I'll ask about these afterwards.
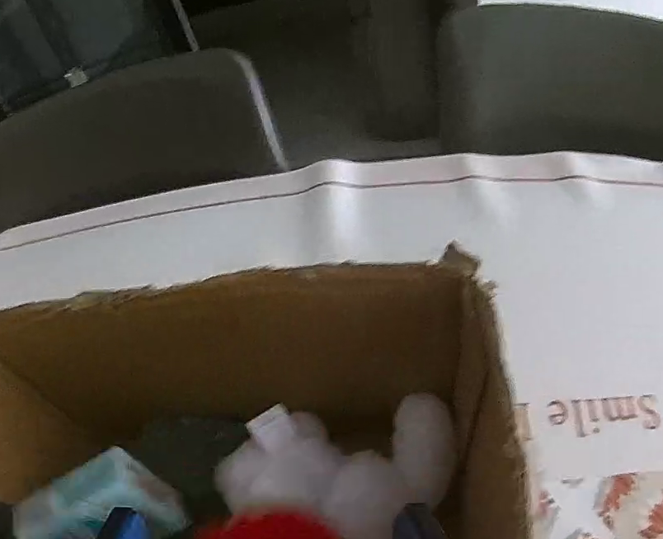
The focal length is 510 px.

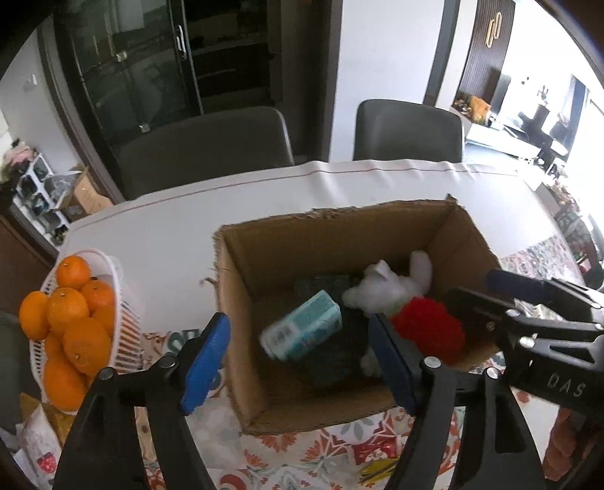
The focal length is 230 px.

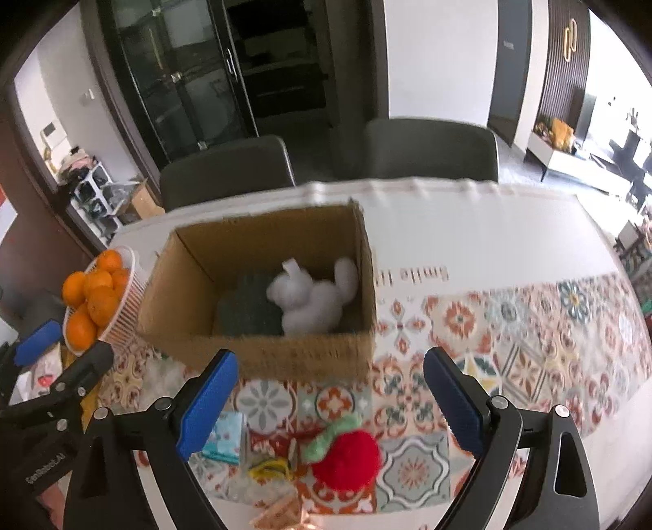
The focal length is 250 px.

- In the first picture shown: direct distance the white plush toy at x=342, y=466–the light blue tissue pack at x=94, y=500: 113 mm
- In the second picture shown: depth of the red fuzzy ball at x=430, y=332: 160 mm
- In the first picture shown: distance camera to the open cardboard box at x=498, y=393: 145 mm
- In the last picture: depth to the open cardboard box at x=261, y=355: 198 mm
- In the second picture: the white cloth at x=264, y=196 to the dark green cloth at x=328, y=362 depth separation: 173 mm
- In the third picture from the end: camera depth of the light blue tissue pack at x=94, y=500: 188 mm
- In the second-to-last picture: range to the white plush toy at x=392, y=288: 216 mm
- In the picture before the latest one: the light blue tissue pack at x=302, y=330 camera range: 188 mm
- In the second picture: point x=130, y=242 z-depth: 353 mm
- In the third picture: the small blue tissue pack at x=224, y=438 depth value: 240 mm
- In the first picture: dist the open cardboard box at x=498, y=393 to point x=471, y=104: 390 mm
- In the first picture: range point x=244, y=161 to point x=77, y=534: 372 mm
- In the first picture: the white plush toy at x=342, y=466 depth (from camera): 212 mm
